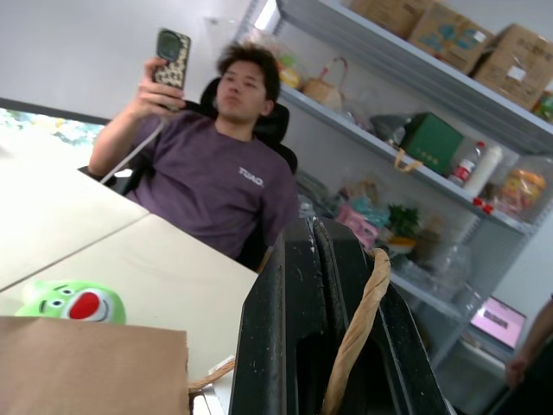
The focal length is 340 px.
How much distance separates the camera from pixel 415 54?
1418 millimetres

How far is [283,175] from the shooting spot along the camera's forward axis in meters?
1.06

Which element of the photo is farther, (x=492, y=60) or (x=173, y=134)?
(x=492, y=60)

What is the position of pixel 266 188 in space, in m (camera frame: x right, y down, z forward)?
(-0.031, -0.061, 1.015)

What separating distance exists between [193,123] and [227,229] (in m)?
0.33

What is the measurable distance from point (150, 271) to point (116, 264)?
0.05 meters

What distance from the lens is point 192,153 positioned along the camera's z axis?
3.214ft

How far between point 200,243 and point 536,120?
1.51 meters

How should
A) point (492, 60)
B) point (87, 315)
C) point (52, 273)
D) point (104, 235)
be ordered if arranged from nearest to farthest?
point (87, 315), point (52, 273), point (104, 235), point (492, 60)

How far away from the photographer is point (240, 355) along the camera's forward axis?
0.06m

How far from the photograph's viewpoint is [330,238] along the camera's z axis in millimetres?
77

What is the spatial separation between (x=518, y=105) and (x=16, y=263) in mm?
1767

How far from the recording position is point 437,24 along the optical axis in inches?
57.60

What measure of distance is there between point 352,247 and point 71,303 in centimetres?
28.6

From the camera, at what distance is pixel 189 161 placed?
974 mm

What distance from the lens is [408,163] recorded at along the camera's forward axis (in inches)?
59.68

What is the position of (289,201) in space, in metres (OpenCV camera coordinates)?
(0.040, -0.021, 1.054)

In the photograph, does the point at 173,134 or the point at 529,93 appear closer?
the point at 173,134

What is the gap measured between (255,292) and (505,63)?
1772mm

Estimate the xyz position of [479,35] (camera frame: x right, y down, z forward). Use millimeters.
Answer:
(866, -742, 1443)

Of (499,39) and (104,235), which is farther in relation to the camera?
(499,39)

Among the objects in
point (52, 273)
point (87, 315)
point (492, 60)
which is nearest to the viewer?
point (87, 315)

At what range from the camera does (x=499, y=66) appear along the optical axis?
1.42 meters
